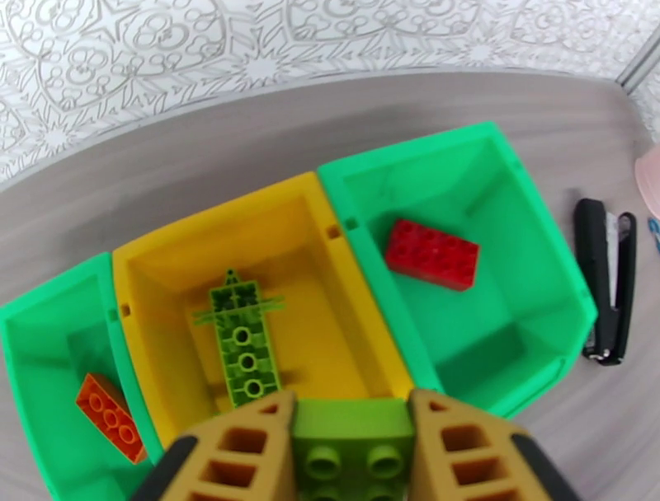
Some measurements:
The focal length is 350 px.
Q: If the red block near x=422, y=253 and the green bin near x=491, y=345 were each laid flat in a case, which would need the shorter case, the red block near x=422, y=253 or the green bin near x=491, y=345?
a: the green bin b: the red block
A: b: the red block
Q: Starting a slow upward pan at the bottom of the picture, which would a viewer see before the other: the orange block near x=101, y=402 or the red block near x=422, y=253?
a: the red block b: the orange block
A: b: the orange block
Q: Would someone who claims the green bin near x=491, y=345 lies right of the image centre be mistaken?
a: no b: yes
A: a: no
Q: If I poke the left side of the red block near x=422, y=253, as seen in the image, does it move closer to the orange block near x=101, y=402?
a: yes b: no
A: b: no
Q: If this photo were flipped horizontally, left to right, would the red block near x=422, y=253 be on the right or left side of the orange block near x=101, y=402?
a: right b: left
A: b: left
